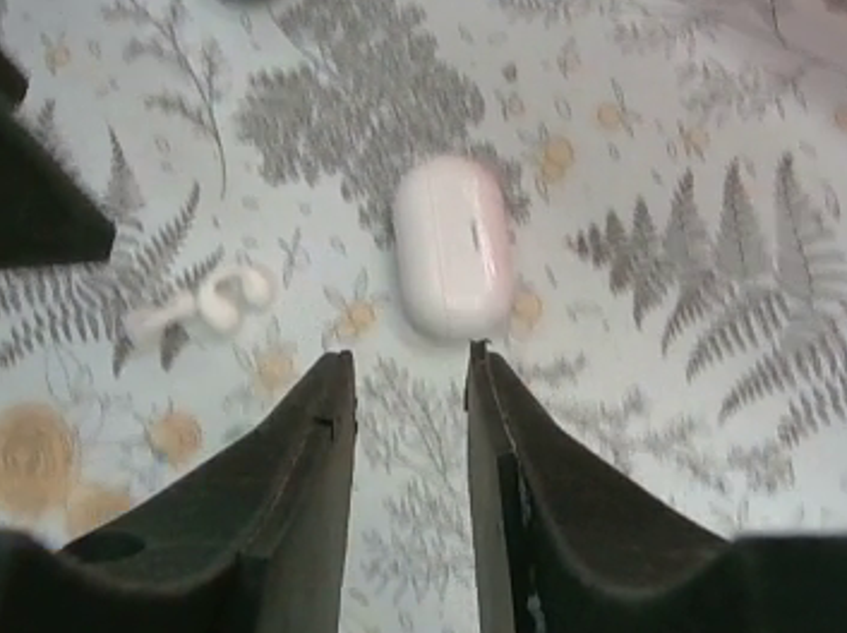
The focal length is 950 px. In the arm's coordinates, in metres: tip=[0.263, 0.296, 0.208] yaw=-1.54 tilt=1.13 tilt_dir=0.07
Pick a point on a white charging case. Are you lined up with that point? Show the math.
White charging case: pixel (452, 212)
Where the gripper would land if it went straight down: (458, 441)
Gap right in the image ≈ -0.001 m
Gap up in the image ≈ 0.078 m
Image right, in the arm's axes = (cos(yaw), sin(yaw)) = (cos(-1.54), sin(-1.54)) = (0.031, -1.000)
Image up, in the arm's axes = (-sin(yaw), cos(yaw)) = (1.000, 0.031)
Move = gap right × image right + gap up × image up = -0.001 × (0.031, -1.000) + 0.078 × (1.000, 0.031) = (0.078, 0.003) m
Goal = tip + move = (0.263, 0.296) + (0.078, 0.003) = (0.341, 0.299) m
Length of the move = √(0.078² + 0.003²) = 0.078 m
Lined up (within 0.02 m)? 0.078 ≥ 0.02, so no
